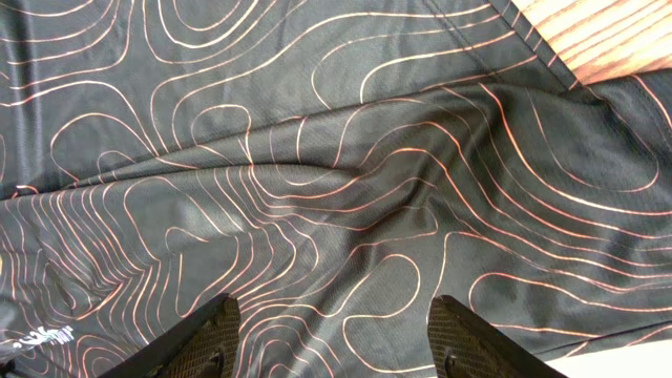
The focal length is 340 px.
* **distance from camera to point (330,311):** 24 centimetres
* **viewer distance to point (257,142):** 20 centimetres
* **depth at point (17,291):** 32 centimetres
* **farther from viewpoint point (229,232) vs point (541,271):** Point (229,232)
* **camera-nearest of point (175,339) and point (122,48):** Point (175,339)
